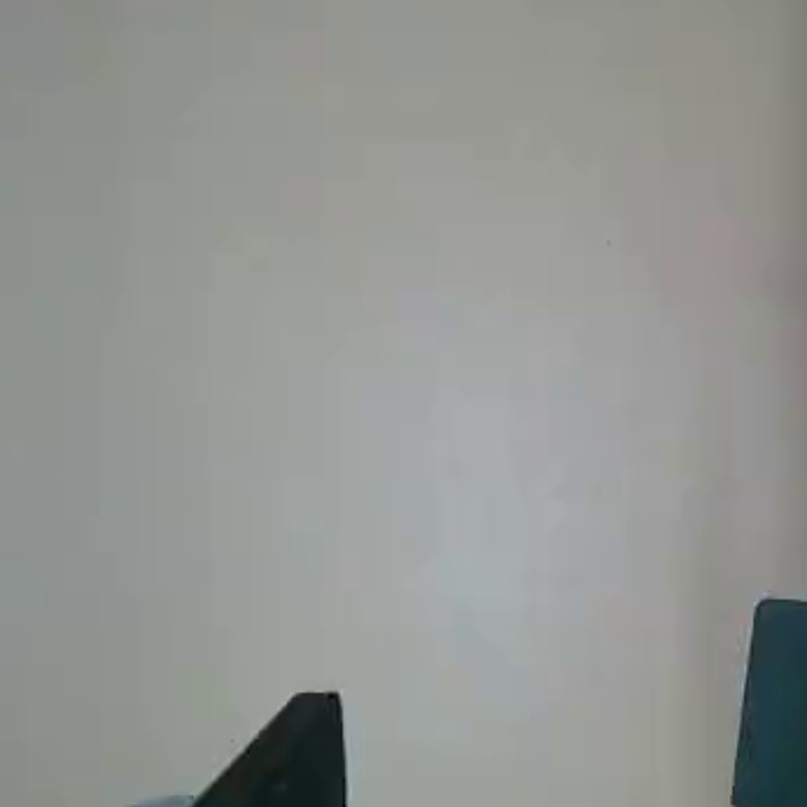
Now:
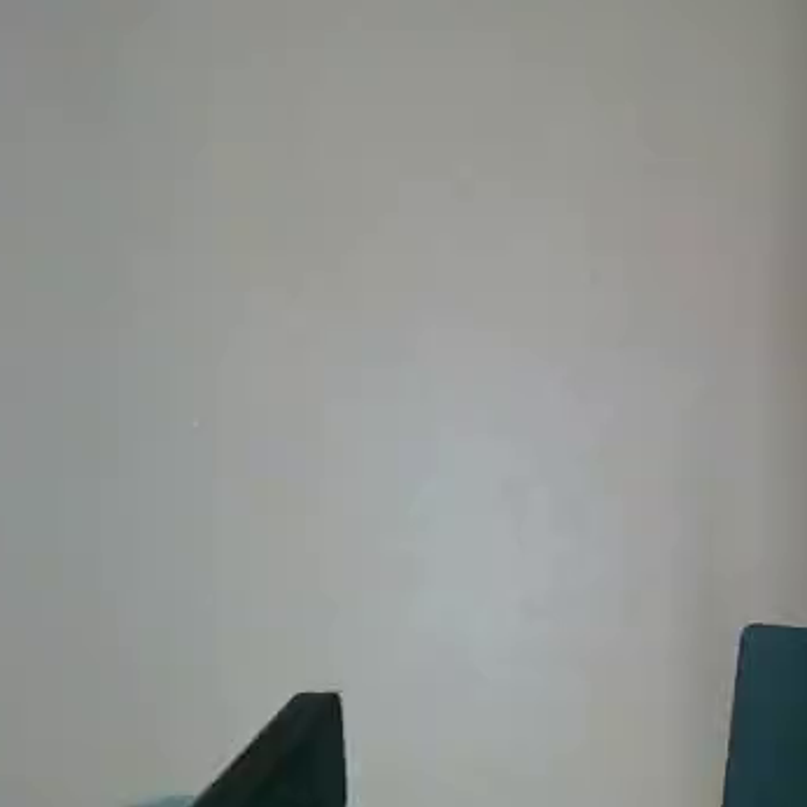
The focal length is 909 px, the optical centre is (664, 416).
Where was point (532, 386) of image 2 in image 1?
[542, 354]
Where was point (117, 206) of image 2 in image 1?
[110, 164]
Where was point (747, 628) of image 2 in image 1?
[761, 603]
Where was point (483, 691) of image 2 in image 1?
[490, 666]
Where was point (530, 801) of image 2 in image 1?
[537, 777]
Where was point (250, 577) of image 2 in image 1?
[251, 548]
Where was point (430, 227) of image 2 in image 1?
[436, 188]
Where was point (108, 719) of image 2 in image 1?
[106, 692]
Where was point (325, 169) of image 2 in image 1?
[326, 126]
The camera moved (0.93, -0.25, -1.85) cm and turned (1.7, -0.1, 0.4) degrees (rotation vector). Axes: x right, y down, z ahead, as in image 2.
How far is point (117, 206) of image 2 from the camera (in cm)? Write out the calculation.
Same point in image 1: (110, 164)
Lens distortion: small
Without the rotation = (110, 164) rotated by (-1.7, 0.1, -0.4) degrees = (115, 197)
Shift in y = 197 - 206 = -9 px, too small to triangulate
Estimated depth ~ 60.3 cm
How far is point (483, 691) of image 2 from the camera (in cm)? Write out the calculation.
Same point in image 1: (490, 666)
Lens distortion: small
Without the rotation = (490, 666) rotated by (-1.7, 0.1, -0.4) degrees = (492, 696)
Shift in x = 492 - 483 = 9 px, too small to triangulate
Estimated depth ~ 64.1 cm
